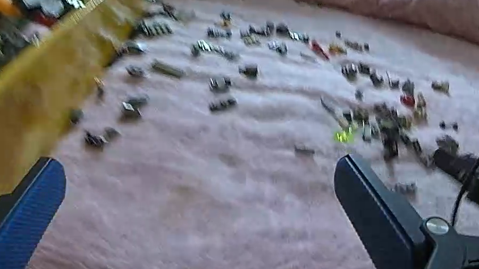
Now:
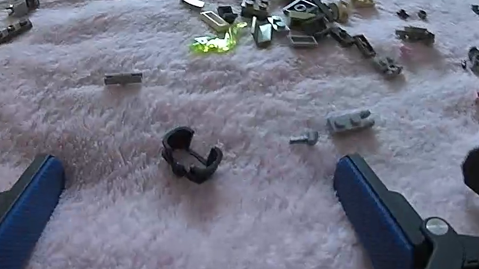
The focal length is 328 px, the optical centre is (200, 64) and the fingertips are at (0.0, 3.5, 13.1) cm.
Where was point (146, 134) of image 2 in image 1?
[320, 178]
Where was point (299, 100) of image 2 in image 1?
[384, 173]
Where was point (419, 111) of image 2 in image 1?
[439, 187]
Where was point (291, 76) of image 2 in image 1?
[381, 159]
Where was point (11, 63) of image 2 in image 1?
[234, 128]
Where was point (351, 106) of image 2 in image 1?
[407, 179]
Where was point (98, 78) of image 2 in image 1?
[289, 146]
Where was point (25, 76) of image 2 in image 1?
[246, 138]
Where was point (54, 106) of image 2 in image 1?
[269, 159]
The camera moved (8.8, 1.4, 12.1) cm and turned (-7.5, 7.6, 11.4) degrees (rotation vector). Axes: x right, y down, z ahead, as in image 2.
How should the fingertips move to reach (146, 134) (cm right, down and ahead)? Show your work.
Same point in image 1: (320, 178)
Lens distortion: too large to triangulate
Depth ≈ 11.5 cm
Right of the camera = (x − centre x) × depth / focal length = (146 − 200) × 11.5 / 328 = -1.9 cm
Down from the camera = (y − centre y) × depth / focal length = (134 − 64) × 11.5 / 328 = 2.5 cm
From the fingertips = (right, down, depth) − fingertips = (-1.9, 2.5, 11.5) − (0.0, 3.5, 13.1) = (-1.9, -1.0, -1.6) cm
Between the fingers? maybe
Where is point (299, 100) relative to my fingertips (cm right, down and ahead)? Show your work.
Same point in image 1: (384, 173)
Lens distortion: too large to triangulate
Depth ≈ 13.5 cm
Right of the camera = (x − centre x) × depth / focal length = (299 − 200) × 13.5 / 328 = 4.1 cm
Down from the camera = (y − centre y) × depth / focal length = (100 − 64) × 13.5 / 328 = 1.5 cm
From the fingertips = (right, down, depth) − fingertips = (4.1, 1.5, 13.5) − (0.0, 3.5, 13.1) = (4.1, -2.0, 0.4) cm
Between the fingers? maybe
